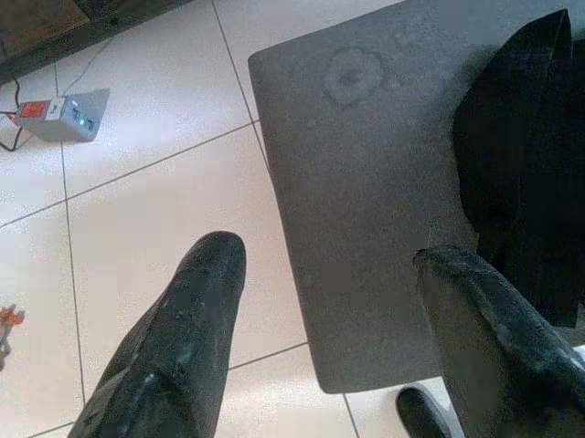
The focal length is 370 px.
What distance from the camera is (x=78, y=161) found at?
43.16 inches

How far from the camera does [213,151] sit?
39.37 inches

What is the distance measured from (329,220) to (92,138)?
941 mm

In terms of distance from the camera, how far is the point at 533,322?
0.063 meters

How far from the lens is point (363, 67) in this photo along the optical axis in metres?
0.518

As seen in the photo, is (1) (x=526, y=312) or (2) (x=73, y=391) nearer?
(1) (x=526, y=312)

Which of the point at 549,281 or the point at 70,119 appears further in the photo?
the point at 70,119

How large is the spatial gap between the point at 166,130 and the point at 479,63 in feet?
2.754

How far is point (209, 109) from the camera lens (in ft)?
3.435

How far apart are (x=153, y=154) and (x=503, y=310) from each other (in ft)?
3.562

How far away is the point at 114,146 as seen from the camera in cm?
108.3

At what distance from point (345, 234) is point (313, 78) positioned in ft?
0.796

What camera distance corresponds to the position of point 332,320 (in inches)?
17.37

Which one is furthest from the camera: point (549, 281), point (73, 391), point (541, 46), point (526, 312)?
point (73, 391)

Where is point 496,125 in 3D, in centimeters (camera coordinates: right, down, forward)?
(22.5, -10.2, 39.8)

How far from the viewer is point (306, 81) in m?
0.540

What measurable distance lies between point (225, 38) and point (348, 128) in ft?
2.652

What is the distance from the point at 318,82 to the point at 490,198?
11.36 inches

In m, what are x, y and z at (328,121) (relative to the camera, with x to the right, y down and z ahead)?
(0.051, -0.134, 0.506)

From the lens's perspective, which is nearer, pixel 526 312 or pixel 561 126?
pixel 526 312

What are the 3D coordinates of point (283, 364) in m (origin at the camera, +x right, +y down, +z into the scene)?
(-0.016, 0.320, 0.802)

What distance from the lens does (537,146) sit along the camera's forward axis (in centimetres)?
35.7

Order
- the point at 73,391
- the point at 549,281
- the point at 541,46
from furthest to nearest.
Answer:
1. the point at 73,391
2. the point at 541,46
3. the point at 549,281
